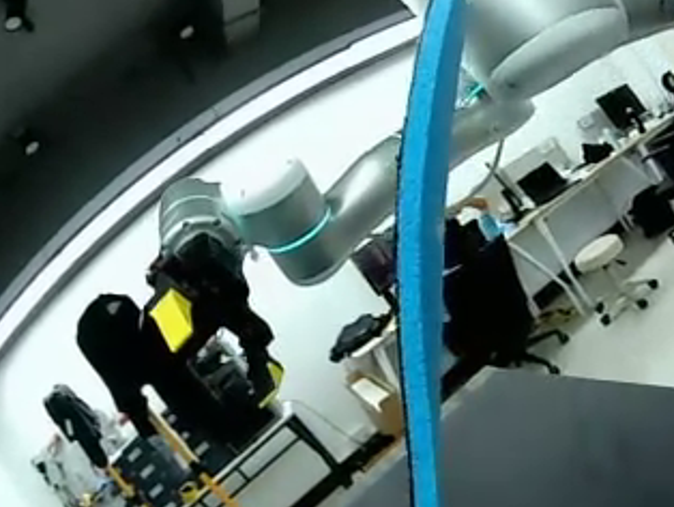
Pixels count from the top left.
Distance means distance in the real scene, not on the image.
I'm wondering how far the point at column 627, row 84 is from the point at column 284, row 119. 338 cm
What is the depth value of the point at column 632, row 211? 319 cm
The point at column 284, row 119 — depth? 343 cm
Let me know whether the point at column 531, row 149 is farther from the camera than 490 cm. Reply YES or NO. NO
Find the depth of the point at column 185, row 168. 323 cm
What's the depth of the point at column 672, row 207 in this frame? 289 cm
